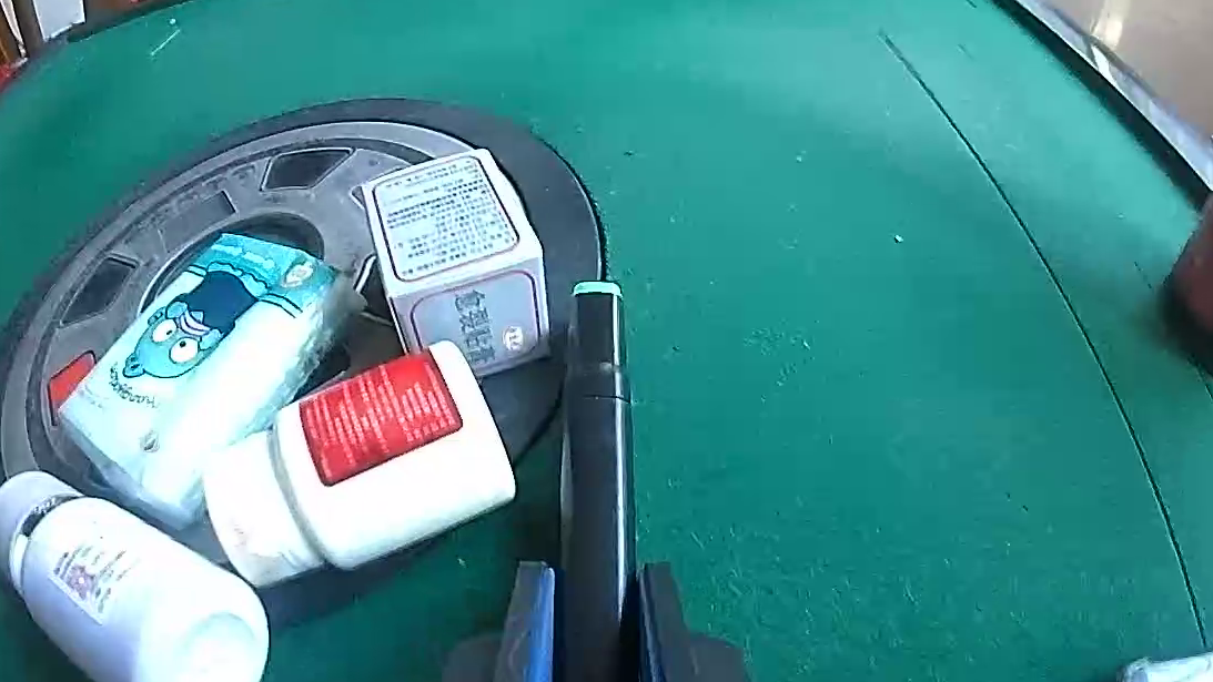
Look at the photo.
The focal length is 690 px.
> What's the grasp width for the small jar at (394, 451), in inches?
1.4 inches
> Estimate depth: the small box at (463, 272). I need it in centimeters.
14.6 centimeters
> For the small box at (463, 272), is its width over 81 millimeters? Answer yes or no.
no
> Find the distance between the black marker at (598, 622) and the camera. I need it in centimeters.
11.3 centimeters
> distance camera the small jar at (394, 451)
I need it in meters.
0.124 meters
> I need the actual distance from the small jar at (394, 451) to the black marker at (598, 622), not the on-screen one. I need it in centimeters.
4.9 centimeters
